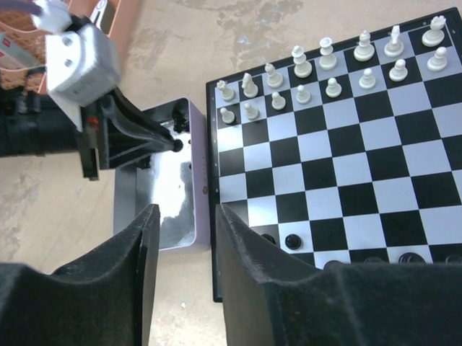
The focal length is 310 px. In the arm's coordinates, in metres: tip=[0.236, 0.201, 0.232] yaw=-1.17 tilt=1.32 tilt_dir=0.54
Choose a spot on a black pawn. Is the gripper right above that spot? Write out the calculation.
Black pawn: at (291, 241)
Where the gripper would land: (283, 260)
Error right in the picture ≈ 0.012 m
Error up in the picture ≈ 0.018 m
Picture right, in the arm's axes = (cos(yaw), sin(yaw)) = (cos(-1.17), sin(-1.17)) = (0.390, -0.921)
Picture up, in the arm's axes = (-sin(yaw), cos(yaw)) = (0.921, 0.390)
Move = error right · picture right + error up · picture up = 0.012 · (0.390, -0.921) + 0.018 · (0.921, 0.390) = (0.021, -0.004) m
New position = tip + move = (0.236, 0.201) + (0.021, -0.004) = (0.257, 0.197) m
Length of the move = √(0.021² + (-0.004)²) = 0.021 m
Lined up (within 0.02 m)? 0.021 ≥ 0.02, so no
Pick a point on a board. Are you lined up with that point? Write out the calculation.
Board: at (354, 171)
Where the gripper would land: (283, 260)
Error right in the picture ≈ 0.080 m
Error up in the picture ≈ 0.082 m
Picture right, in the arm's axes = (cos(yaw), sin(yaw)) = (cos(-1.17), sin(-1.17)) = (0.390, -0.921)
Picture up, in the arm's axes = (-sin(yaw), cos(yaw)) = (0.921, 0.390)
Move = error right · picture right + error up · picture up = 0.080 · (0.390, -0.921) + 0.082 · (0.921, 0.390) = (0.107, -0.042) m
New position = tip + move = (0.236, 0.201) + (0.107, -0.042) = (0.343, 0.159) m
Length of the move = √(0.107² + (-0.042)²) = 0.115 m
Lined up (within 0.02 m)? 0.115 ≥ 0.02, so no
